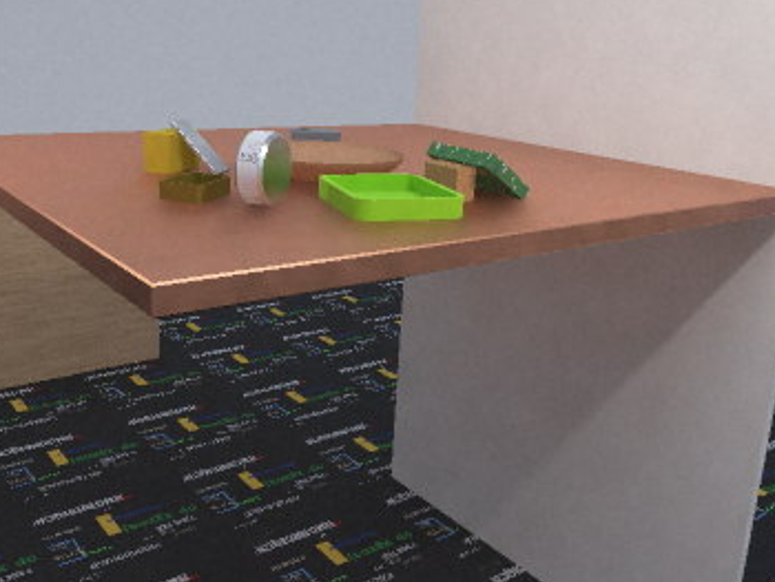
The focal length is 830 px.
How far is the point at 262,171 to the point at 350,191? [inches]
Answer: 6.8 inches
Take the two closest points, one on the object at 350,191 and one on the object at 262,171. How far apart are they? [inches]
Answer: 1.7 inches
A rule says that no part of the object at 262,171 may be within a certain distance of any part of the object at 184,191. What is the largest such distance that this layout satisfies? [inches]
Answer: 1.7 inches
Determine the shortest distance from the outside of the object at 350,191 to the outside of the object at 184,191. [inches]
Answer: 4.3 inches
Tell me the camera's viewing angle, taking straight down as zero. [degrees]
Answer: 73°
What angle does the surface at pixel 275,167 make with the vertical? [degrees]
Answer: 0°
